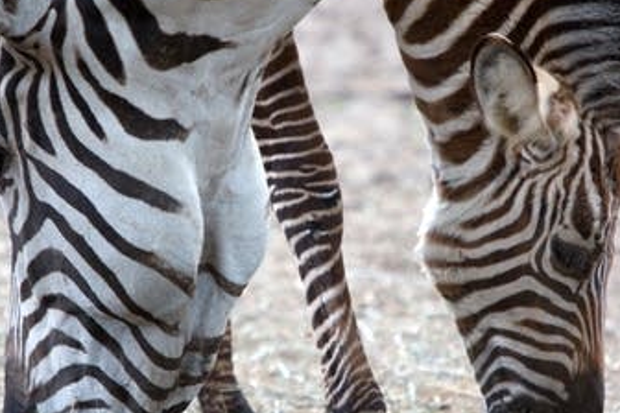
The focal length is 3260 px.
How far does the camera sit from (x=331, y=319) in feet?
42.4

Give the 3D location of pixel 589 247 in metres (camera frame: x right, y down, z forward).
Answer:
(0.99, 0.15, 11.49)

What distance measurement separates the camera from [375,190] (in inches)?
917

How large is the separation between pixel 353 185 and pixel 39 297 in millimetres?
13486

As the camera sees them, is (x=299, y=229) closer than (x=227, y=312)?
No

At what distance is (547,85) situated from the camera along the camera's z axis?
11.4m

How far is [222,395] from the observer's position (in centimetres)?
1387

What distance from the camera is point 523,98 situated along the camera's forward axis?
11176 mm

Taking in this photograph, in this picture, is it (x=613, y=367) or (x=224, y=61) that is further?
(x=613, y=367)

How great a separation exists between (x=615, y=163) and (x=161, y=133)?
102 inches

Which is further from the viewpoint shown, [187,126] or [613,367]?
[613,367]

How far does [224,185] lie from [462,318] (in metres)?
2.13

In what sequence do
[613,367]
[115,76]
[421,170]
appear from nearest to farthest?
[115,76]
[613,367]
[421,170]

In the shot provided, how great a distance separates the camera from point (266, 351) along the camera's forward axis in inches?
683

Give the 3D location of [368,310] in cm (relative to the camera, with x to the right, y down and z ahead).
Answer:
(34, 60, 1882)

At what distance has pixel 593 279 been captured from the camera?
1165 centimetres

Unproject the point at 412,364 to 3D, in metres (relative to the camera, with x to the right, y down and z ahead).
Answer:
(0.54, 0.83, 17.04)

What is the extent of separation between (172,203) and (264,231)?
0.81 metres

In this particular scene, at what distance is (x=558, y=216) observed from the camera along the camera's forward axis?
37.6 ft

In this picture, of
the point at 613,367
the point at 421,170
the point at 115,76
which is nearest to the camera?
the point at 115,76

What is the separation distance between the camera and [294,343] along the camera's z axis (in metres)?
17.8

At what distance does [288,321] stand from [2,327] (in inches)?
69.2

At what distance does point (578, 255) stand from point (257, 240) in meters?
1.61
